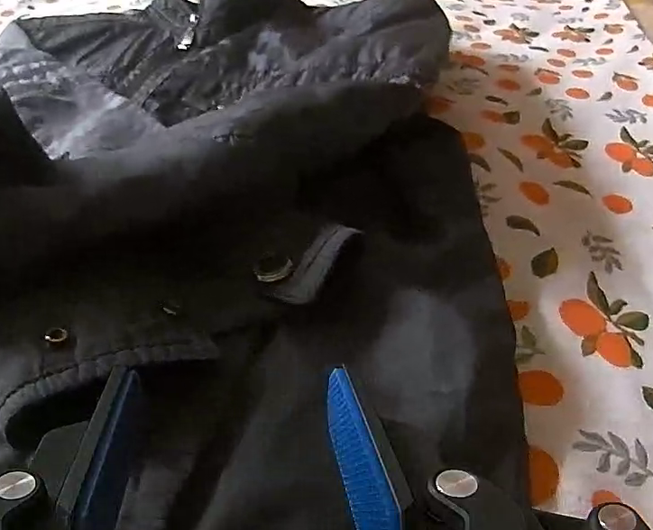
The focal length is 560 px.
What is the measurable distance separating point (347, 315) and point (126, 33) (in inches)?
17.90

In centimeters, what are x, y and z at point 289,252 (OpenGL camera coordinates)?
(-1.4, 0.5, -21.0)

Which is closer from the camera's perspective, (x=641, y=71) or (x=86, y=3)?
(x=641, y=71)

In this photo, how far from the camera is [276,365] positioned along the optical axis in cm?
17.6

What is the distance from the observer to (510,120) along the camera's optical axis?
1.277ft

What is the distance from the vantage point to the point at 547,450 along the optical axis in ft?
0.559

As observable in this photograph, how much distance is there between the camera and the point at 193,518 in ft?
0.439

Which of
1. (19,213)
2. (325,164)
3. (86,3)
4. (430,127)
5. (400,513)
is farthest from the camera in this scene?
(86,3)

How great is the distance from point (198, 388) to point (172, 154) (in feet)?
0.292

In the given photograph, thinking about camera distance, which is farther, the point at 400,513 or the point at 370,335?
the point at 370,335

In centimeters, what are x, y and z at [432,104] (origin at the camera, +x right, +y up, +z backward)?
(8.3, 12.1, -40.6)

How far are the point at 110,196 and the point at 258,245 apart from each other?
0.060 metres

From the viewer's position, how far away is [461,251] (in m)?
0.236

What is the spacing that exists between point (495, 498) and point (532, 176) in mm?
288

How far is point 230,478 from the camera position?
144mm

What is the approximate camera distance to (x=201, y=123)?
0.221 meters

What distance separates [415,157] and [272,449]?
0.189 metres

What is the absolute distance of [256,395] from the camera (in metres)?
0.167

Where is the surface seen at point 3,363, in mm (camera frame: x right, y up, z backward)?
(-100, -32, -151)

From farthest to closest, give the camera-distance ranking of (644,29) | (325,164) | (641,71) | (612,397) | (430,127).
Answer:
1. (644,29)
2. (641,71)
3. (430,127)
4. (325,164)
5. (612,397)

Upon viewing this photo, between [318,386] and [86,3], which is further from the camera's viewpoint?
[86,3]

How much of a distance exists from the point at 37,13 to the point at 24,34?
22.1 cm

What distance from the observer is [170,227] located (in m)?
0.197
